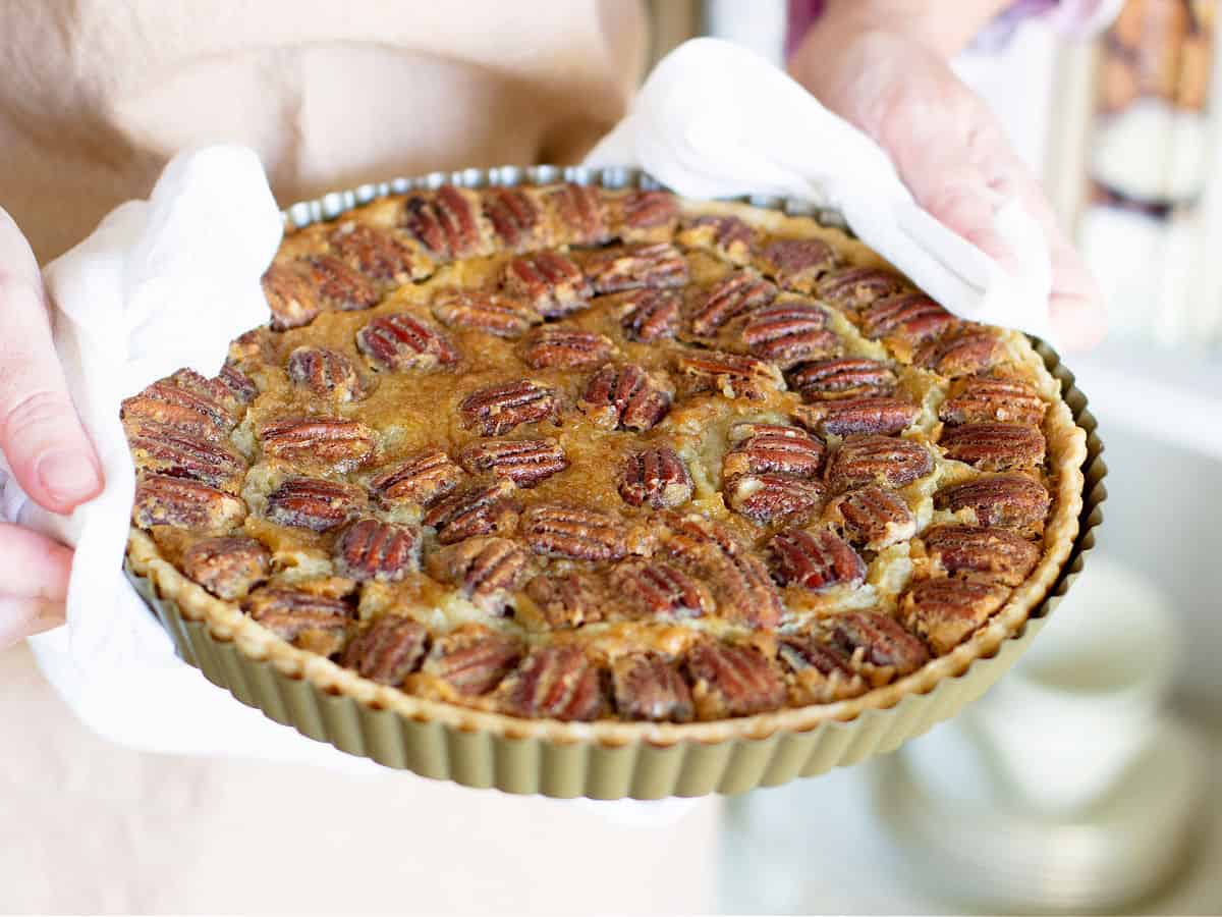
Question: What's the depth to the pecan pie at (606, 464)? Round it. Say it as you would aloud.
Answer: fifty centimetres

Question: Distance from camera to the pecan half at (856, 416): does it exceed 25 centimetres?
Answer: yes

Question: Between the pecan pie at (606, 464) and the white kitchen towel at (824, 166), what's the distance? Round it. Say it as you would aloud.
Answer: thirteen centimetres

Question: Verify: the tart pan at (573, 746) has smaller depth from the camera than the white kitchen towel at (824, 166).
Answer: yes

Question: Estimate the camera's range to the point at (1080, 501). Round it. Say it as you would aloud.
Answer: forty-nine centimetres

Question: Tell me the distance from the viewpoint to the point at (571, 198). Round it. Say it as you would aloud.
Answer: fifty-nine centimetres

Question: Measure the tart pan at (573, 746) to the pecan half at (856, 416), straight line. Round it. Say it as you would aloud.
Answer: thirteen centimetres

Question: Next, the distance between the point at (1080, 501) and the point at (100, 54). Round it. Say it as you would aloud.
Answer: twenty-eight centimetres

